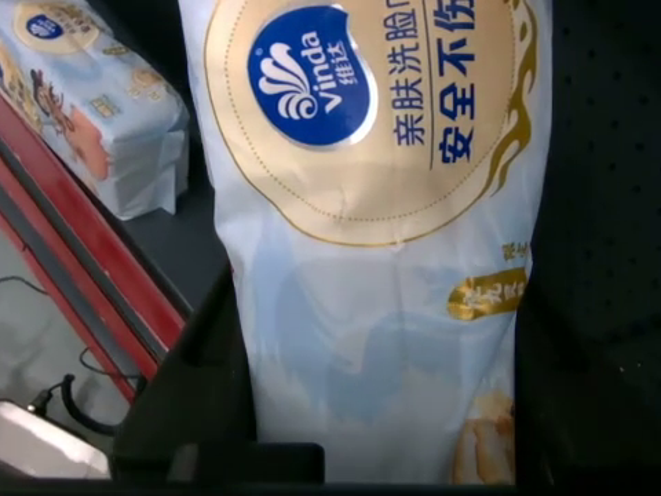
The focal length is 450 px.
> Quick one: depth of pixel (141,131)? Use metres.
~0.313 m
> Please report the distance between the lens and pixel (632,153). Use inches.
~13.8 in
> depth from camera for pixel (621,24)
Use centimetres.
~31.4 cm
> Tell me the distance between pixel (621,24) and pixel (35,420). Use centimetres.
~110.2 cm
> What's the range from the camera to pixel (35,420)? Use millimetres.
~902 mm
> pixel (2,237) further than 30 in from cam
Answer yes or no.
yes
